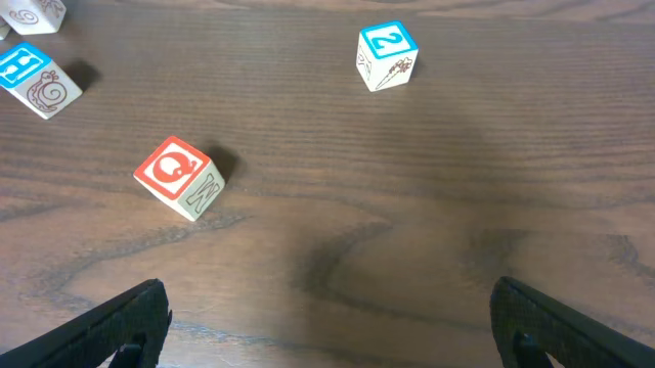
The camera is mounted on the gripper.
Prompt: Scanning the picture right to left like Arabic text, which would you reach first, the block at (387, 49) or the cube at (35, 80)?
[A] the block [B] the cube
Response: A

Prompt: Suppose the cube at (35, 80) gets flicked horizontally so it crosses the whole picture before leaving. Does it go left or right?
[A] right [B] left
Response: A

